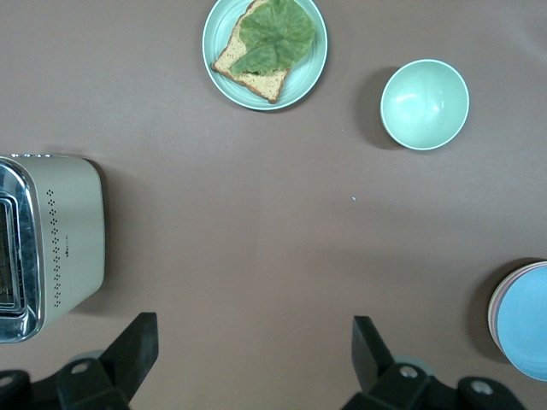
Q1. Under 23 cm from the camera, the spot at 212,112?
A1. No

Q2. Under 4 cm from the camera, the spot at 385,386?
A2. No

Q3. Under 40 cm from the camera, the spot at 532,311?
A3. No

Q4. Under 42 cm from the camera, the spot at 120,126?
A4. No

